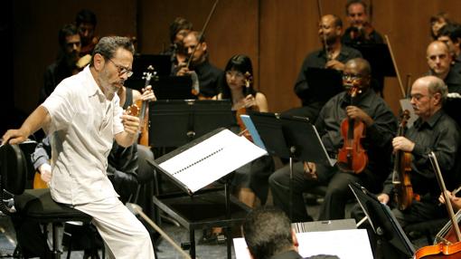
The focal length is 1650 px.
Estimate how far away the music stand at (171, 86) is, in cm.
1286.7
